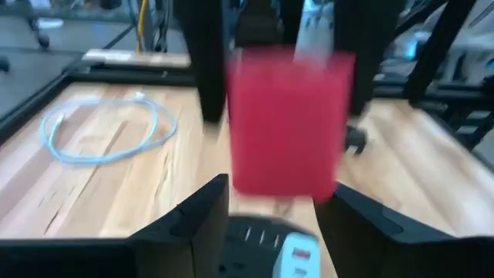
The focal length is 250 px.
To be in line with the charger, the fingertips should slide 2.6 centimeters right.
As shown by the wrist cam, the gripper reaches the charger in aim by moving down.
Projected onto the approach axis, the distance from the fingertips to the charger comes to 5.0 centimeters.
